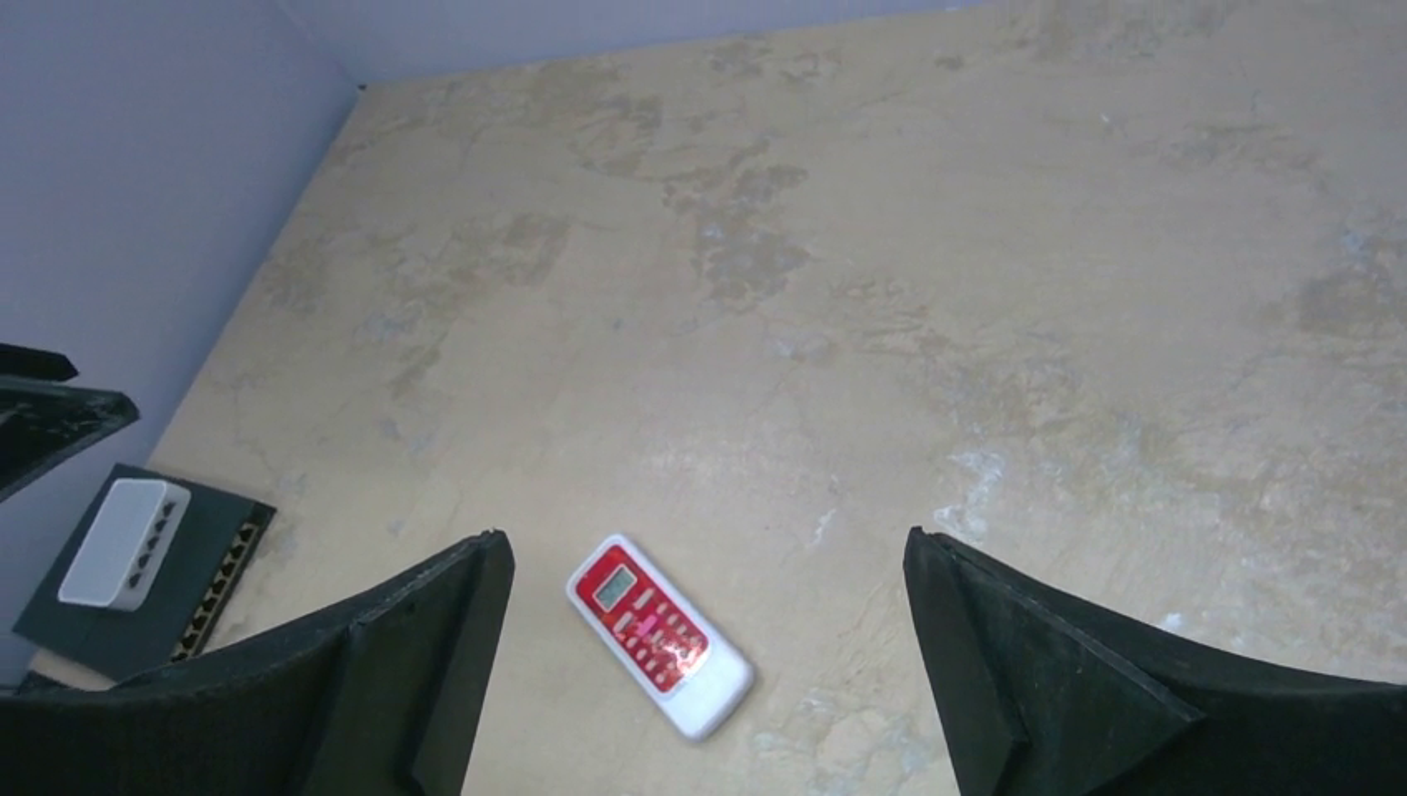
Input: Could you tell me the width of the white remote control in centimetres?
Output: around 5 cm
